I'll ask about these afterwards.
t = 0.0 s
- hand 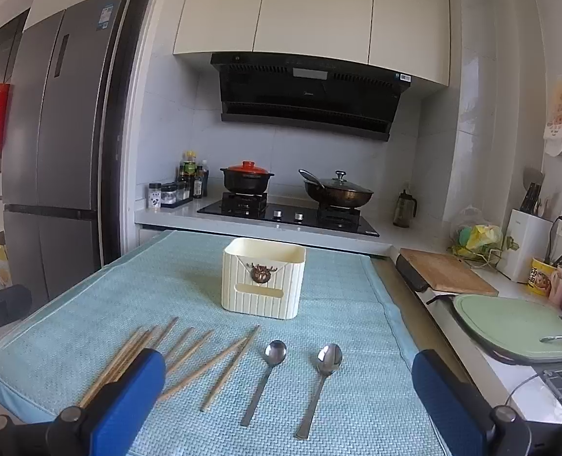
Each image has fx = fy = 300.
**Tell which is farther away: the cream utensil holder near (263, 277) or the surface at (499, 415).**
The cream utensil holder near (263, 277).

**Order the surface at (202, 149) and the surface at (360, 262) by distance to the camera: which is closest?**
The surface at (360, 262).

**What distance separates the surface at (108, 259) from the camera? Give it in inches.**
About 44.1 in.

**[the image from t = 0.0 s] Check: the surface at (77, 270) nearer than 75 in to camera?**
Yes.

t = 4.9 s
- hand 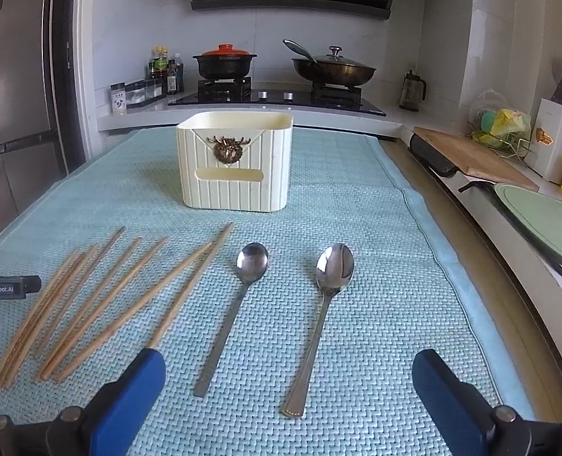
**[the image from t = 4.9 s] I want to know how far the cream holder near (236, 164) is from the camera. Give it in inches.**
About 15.8 in.

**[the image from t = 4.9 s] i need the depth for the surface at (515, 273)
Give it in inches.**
About 12.3 in.

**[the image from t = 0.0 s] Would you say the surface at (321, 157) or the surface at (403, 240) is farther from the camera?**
The surface at (321, 157).

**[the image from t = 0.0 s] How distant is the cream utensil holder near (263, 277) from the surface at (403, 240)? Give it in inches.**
About 31.4 in.

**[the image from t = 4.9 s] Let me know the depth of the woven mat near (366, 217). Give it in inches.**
About 17.7 in.

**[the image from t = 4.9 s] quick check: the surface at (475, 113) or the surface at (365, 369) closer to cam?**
The surface at (365, 369).

